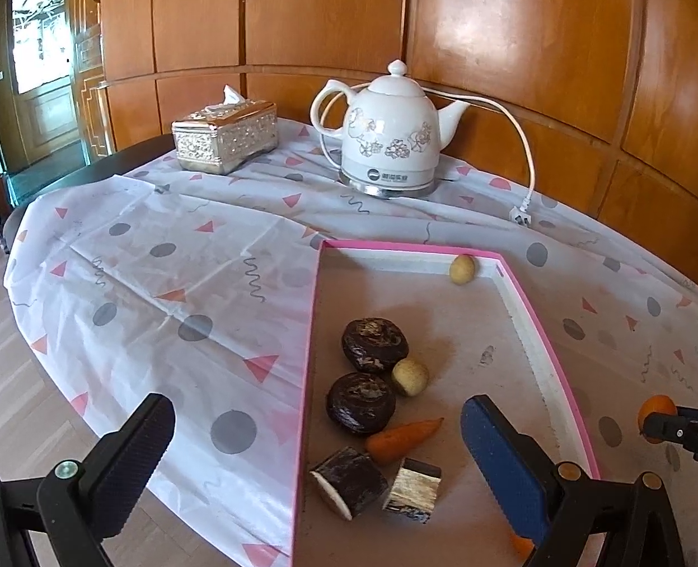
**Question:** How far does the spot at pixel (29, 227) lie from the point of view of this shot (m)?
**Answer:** ~0.320 m.

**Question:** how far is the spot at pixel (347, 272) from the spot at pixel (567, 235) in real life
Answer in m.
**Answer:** ~0.369 m.

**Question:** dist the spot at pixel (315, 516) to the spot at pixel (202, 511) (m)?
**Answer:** ~0.078 m.

